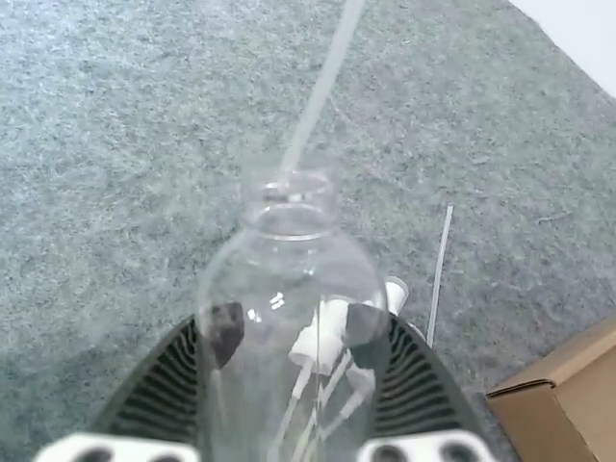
Query: is the dip tube near (322, 87) nearer to camera compared to point (128, 391)
Options: No | Yes
Result: No
Query: is point (492, 128) nearer to camera compared to point (564, 273)
Options: Yes | No
Result: No
Query: is point (394, 69) nearer to camera compared to point (475, 316)
Options: Yes | No
Result: No
Query: is point (233, 215) nearer to camera compared to point (141, 57)
Options: Yes | No
Result: Yes
Query: Compute the norm of the vector from the dip tube near (322, 87) to point (141, 57).
Options: 5.8 cm | 2.9 cm | 11.8 cm | 1.4 cm
Result: 11.8 cm
Query: Give me the direct distance from point (233, 215) to point (564, 273).
Options: 21.1 cm | 5.3 cm | 10.6 cm
Result: 21.1 cm
